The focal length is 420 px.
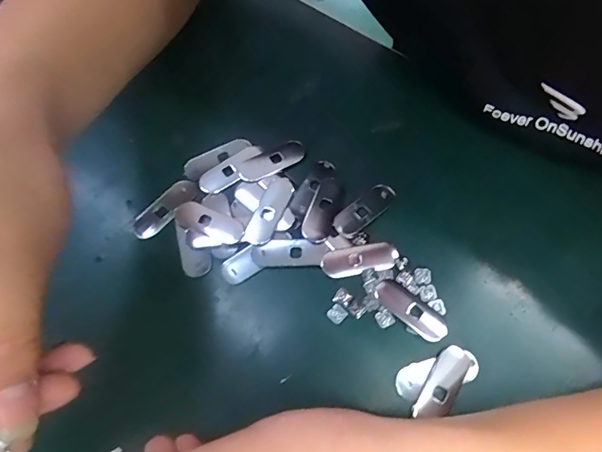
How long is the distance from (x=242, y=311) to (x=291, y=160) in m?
0.112

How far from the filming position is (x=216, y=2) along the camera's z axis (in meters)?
0.361

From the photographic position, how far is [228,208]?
30.8 centimetres

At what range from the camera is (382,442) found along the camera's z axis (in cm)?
15.5

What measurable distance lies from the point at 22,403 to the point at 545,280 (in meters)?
0.277

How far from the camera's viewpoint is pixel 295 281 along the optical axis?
11.14 inches

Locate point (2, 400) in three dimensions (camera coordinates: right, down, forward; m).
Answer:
(-0.102, 0.060, 0.167)

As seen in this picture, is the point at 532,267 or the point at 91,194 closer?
the point at 532,267

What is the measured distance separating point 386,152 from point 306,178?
65mm

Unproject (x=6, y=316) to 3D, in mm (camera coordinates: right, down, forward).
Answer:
(-100, 31, 166)

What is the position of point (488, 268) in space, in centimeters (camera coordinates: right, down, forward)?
(12.8, 2.9, 27.3)

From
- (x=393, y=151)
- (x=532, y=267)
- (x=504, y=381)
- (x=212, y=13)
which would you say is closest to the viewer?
(x=504, y=381)

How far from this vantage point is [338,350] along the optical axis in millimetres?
262

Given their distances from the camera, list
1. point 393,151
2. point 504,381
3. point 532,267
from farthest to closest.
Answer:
point 393,151, point 532,267, point 504,381

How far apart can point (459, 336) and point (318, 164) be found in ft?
0.509

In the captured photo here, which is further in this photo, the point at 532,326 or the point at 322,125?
the point at 322,125

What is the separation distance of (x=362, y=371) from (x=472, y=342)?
0.071m

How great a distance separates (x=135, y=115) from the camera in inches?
13.29

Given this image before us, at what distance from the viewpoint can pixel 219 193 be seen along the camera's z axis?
1.023ft

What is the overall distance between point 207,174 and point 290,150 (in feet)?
0.203

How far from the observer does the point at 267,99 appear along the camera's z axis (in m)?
0.349

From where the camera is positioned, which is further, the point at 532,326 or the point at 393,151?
the point at 393,151

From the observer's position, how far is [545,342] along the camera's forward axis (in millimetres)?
248
